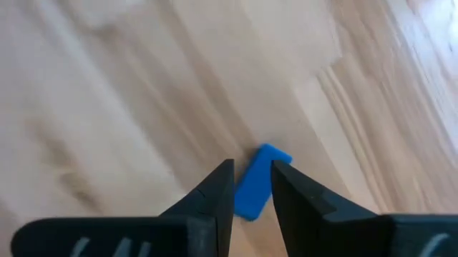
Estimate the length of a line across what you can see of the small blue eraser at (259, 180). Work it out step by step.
Actual size ~ 4.5 cm
Endpoints: (239, 215), (278, 149)
Size in pixels = sqrt((278 - 239)**2 + (215 - 149)**2) = 77 px
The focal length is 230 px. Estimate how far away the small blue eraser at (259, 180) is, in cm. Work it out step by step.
Distance from the camera = focal length * actual size / size in pixels = 230 * 4.5 / 77 = 13.4 cm
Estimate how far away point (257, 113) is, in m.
0.14
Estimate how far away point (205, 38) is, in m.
0.13
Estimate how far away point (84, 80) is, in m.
0.13
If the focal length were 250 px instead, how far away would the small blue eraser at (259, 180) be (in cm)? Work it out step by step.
Distance from the camera = focal length * actual size / size in pixels = 250 * 4.5 / 77 = 14.6 cm
